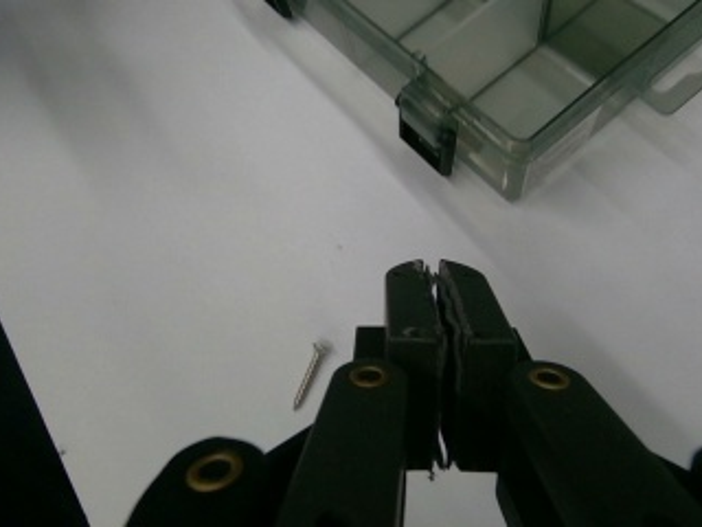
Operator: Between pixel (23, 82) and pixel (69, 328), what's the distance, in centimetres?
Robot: 15 centimetres
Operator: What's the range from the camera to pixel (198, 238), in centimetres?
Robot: 20 centimetres
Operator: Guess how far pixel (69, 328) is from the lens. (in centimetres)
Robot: 20 centimetres
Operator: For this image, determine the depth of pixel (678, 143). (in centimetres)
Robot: 17 centimetres
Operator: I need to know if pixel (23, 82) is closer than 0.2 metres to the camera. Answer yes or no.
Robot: no
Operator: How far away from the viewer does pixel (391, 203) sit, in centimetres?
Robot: 19 centimetres
